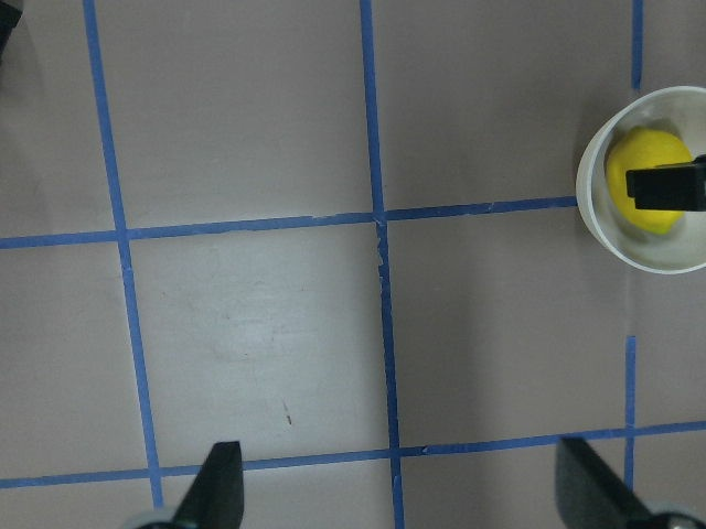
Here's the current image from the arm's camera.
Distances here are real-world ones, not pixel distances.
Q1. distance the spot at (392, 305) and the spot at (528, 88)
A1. 0.235 m

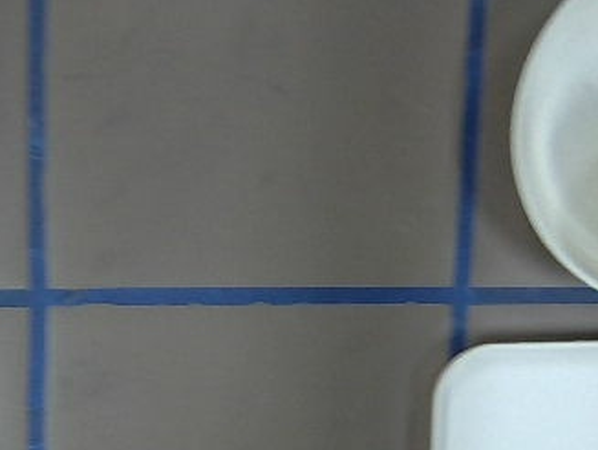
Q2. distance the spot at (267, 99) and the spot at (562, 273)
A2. 0.196 m

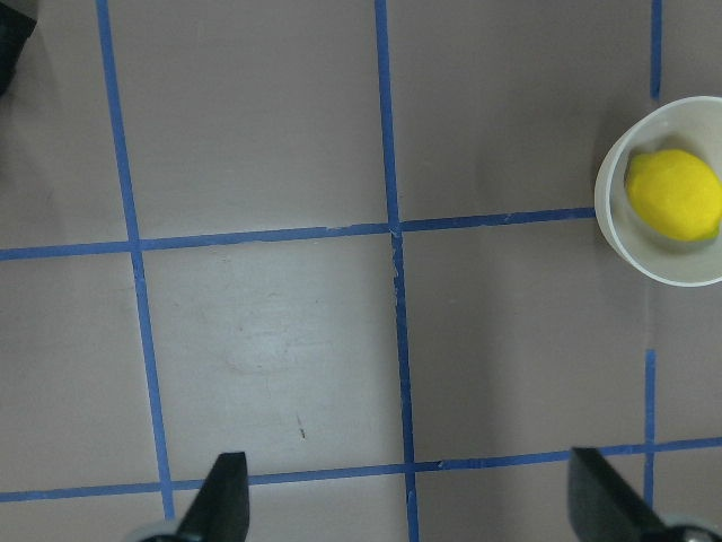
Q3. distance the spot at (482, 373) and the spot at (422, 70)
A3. 0.285 m

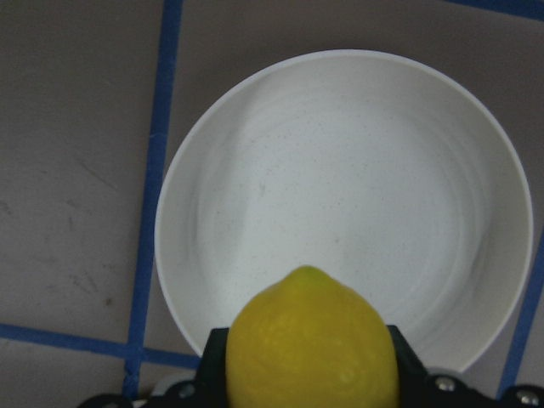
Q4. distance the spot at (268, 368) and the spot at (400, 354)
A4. 0.044 m

